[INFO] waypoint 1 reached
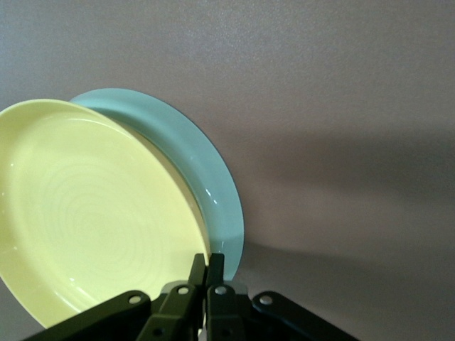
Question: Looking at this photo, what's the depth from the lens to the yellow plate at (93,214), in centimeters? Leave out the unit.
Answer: 19

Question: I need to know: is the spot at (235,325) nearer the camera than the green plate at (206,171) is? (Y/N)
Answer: Y

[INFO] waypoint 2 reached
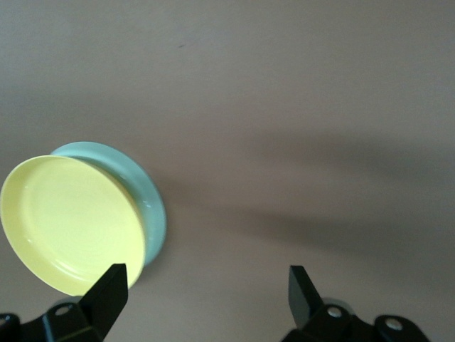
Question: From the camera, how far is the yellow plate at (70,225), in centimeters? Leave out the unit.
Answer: 34

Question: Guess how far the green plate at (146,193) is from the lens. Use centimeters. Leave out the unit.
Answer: 30

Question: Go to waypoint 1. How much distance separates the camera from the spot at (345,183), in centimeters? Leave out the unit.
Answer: 15

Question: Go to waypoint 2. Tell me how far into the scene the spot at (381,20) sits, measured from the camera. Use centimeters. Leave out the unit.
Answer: 23

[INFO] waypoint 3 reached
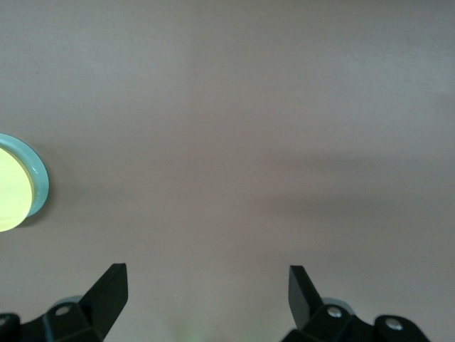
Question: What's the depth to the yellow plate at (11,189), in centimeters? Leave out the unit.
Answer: 53

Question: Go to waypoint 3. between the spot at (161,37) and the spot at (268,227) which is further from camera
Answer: spot at (268,227)

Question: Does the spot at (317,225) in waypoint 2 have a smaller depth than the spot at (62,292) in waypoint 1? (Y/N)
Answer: N

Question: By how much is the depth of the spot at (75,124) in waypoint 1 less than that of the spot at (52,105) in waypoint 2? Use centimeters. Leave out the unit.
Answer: 14

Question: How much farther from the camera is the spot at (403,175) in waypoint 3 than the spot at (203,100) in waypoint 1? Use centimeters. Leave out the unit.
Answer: 39

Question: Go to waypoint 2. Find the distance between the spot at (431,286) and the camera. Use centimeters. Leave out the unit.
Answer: 29

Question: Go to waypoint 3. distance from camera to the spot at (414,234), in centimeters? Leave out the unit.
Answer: 59

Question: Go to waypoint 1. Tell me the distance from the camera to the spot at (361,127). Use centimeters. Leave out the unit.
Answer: 14

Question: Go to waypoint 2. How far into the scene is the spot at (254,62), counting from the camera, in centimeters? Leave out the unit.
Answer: 26

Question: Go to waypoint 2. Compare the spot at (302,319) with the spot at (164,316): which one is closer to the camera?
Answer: spot at (302,319)

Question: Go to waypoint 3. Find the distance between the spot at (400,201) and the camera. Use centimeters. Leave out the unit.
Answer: 57

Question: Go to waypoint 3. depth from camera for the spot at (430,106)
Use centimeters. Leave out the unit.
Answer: 52

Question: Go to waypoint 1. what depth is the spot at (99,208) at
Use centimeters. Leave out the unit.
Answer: 19

